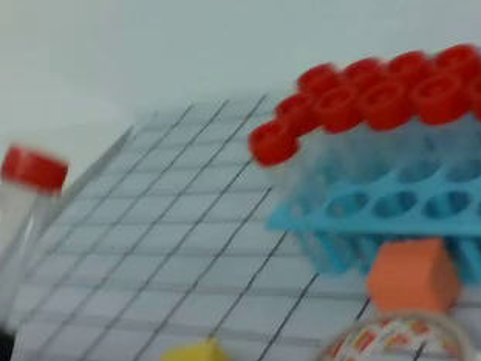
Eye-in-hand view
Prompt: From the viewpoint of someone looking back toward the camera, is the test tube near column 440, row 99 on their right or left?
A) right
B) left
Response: B)

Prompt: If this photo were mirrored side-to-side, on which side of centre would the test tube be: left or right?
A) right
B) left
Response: B)

